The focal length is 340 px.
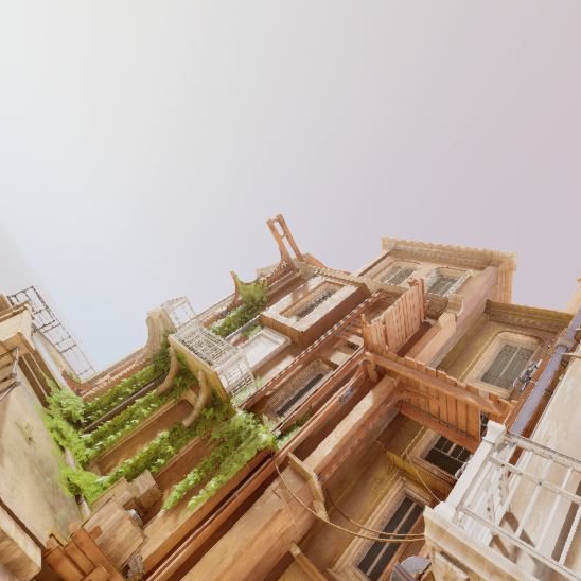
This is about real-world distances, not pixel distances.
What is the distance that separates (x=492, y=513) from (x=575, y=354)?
341 cm

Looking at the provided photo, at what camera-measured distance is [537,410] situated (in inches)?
207

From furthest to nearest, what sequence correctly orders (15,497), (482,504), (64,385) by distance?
(64,385) > (15,497) > (482,504)

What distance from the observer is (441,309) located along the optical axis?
1326 centimetres

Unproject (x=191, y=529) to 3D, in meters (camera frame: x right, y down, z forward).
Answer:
(-2.47, 5.94, 8.41)

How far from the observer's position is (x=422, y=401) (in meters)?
10.6

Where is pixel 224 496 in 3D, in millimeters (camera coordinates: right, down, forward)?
(-1746, 5412, 8904)

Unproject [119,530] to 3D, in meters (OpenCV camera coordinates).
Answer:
(-3.30, 4.63, 6.48)

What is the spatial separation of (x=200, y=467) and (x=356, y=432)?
4449 mm

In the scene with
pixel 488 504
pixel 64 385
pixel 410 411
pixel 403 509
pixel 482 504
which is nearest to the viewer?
pixel 482 504

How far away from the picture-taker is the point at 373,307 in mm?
14789

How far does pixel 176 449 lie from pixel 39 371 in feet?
20.4

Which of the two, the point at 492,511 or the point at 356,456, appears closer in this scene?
the point at 492,511

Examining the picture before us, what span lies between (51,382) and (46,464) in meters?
5.27

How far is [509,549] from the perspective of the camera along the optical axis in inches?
138

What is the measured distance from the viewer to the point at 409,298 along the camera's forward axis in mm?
12012

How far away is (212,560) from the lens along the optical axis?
24.3 feet

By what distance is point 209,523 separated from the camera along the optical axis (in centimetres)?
820

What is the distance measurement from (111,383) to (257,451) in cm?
761

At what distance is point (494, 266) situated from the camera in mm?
14662

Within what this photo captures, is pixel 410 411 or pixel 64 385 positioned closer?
pixel 410 411

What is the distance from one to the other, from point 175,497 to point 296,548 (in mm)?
3317

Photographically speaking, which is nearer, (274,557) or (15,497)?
(15,497)
